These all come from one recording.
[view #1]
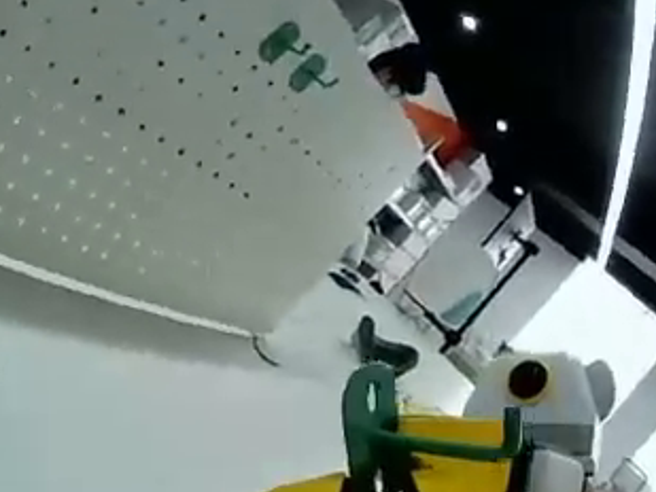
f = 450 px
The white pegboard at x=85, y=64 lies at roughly 29.5 cm from the camera.
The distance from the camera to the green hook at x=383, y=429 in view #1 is 12.0 cm.
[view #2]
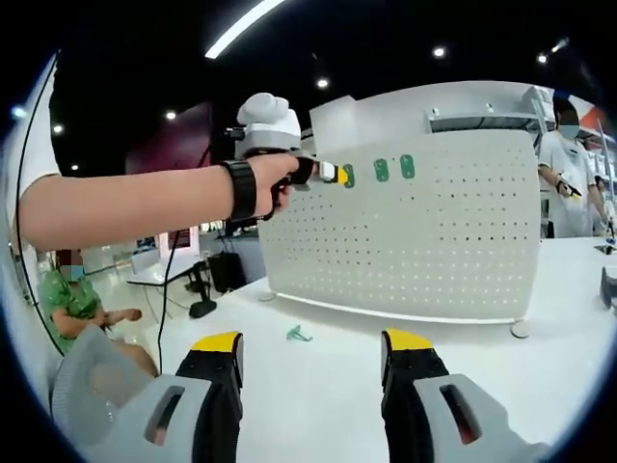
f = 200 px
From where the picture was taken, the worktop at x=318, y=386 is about 25.4 cm away.
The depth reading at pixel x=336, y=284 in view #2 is 48.5 cm.
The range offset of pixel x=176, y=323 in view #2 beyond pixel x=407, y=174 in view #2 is 13.4 cm.
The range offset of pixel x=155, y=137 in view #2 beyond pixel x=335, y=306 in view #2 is 13.0 cm.
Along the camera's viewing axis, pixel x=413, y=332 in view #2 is 33.9 cm out.
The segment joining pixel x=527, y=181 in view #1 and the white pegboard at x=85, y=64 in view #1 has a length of 549.5 cm.
